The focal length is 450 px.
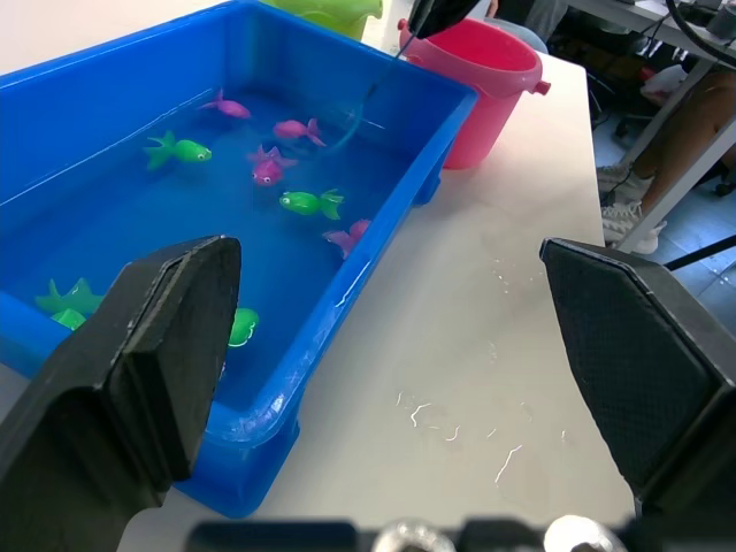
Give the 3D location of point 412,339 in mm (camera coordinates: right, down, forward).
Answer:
(26, 39, 261)

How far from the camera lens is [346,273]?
18.0cm

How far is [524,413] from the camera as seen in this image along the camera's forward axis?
0.810 feet

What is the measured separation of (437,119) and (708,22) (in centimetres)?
103.5

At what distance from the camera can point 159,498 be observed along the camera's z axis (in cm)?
6.8

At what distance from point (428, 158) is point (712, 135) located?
4.299ft

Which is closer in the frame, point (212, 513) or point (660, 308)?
point (660, 308)

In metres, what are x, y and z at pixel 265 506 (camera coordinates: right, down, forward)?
(-0.041, 0.095, 0.182)

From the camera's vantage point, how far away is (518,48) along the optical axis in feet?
1.252

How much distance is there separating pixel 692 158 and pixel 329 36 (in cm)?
129.1

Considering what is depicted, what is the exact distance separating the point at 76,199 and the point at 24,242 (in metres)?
0.038

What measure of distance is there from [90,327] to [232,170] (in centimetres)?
25.9

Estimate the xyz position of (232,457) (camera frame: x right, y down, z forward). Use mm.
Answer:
(-39, 54, 131)

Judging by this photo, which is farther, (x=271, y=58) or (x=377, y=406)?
(x=271, y=58)

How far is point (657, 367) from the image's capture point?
2.51 inches

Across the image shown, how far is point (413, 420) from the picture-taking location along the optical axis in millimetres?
229

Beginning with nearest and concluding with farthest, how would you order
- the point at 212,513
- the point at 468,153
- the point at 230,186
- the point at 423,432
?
the point at 212,513 → the point at 423,432 → the point at 230,186 → the point at 468,153

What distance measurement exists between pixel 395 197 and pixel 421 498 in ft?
0.463

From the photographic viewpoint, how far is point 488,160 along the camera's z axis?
427 millimetres

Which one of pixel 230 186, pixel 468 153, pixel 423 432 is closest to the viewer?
pixel 423 432

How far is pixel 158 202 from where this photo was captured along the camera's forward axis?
266mm

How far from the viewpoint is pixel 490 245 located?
33.8cm
